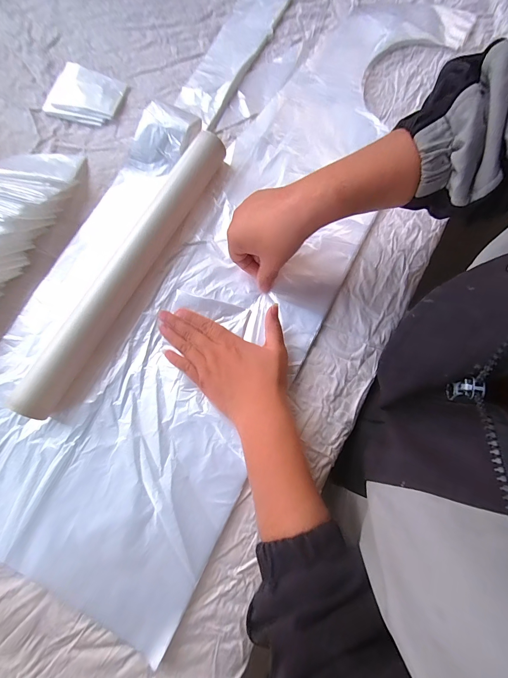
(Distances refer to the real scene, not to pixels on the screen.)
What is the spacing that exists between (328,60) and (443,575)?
0.559 m

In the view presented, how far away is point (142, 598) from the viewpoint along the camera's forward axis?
11.35 inches

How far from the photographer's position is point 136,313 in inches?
13.81

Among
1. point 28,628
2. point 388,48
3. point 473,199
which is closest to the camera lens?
point 473,199

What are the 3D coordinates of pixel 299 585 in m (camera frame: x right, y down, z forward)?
(0.031, 0.169, 0.211)

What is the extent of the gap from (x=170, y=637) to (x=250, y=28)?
736mm

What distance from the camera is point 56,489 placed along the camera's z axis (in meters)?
0.310

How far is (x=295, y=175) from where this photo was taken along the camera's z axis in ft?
1.277

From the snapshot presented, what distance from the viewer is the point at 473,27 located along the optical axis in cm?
43.0

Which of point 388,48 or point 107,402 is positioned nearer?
point 107,402

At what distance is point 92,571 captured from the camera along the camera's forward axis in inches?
11.50

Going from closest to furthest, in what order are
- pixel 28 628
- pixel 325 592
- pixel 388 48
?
pixel 325 592, pixel 28 628, pixel 388 48

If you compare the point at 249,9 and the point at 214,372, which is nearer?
the point at 214,372

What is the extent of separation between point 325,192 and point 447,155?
0.097 m

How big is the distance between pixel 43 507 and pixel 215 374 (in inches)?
8.51

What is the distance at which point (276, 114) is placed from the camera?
0.400m

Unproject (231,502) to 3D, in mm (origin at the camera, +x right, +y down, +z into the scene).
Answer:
(-23, 162, 305)

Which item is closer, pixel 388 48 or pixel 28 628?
pixel 28 628

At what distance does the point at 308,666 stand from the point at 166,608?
0.535 feet

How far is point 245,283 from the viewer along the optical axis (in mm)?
361

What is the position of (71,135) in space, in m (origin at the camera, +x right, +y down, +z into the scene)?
(-0.241, -0.269, 0.407)

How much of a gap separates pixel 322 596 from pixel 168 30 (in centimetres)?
67.9

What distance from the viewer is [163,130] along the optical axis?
0.371m
